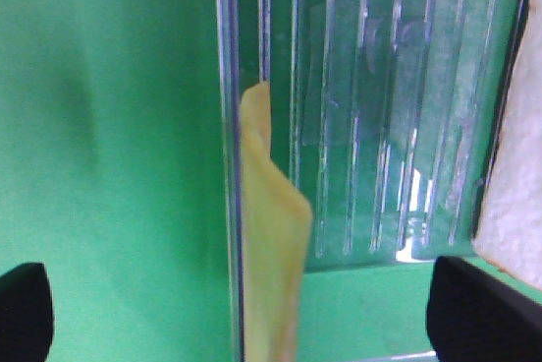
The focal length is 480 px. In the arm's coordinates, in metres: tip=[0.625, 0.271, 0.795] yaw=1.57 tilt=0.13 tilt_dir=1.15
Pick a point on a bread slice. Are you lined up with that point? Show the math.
Bread slice: pixel (514, 239)
Where the gripper would land: (239, 293)
Offset right in the picture: about 0.104 m
Offset up in the picture: about -0.014 m, after correcting for the viewing angle (in raw pixels, the point is above the landing spot)
Picture right, in the arm's axes = (cos(yaw), sin(yaw)) = (cos(1.57), sin(1.57)) = (0.001, 1.000)
Picture up, in the arm's axes = (-sin(yaw), cos(yaw)) = (-1.000, 0.001)
Move = offset right * picture right + offset up * picture up = 0.104 * (0.001, 1.000) + (-0.014) * (-1.000, 0.001) = (0.014, 0.104) m
New position = tip + move = (0.625, 0.271) + (0.014, 0.104) = (0.639, 0.375) m
Distance to move = sqrt(0.014^2 + 0.104^2) = 0.105 m
Lined up (within 0.02 m)? 0.105 >= 0.02, so no
